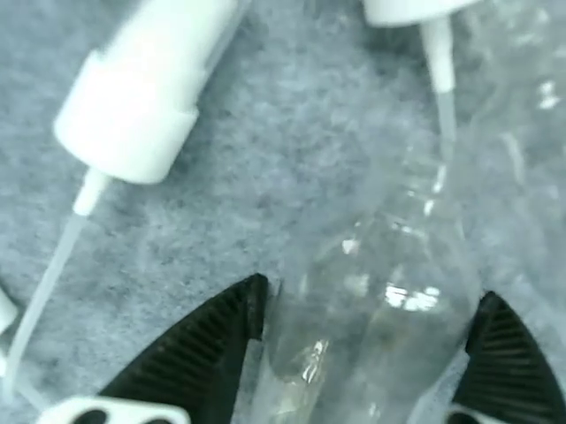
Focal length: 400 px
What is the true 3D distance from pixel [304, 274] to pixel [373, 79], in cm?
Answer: ~4.9 cm.
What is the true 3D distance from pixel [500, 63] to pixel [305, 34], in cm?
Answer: ~4.1 cm.
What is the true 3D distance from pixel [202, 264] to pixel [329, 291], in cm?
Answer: ~3.5 cm.
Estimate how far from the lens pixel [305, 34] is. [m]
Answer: ~0.082 m.
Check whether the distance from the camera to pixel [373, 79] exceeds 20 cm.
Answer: No.
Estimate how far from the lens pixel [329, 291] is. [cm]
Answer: ~10.0 cm.
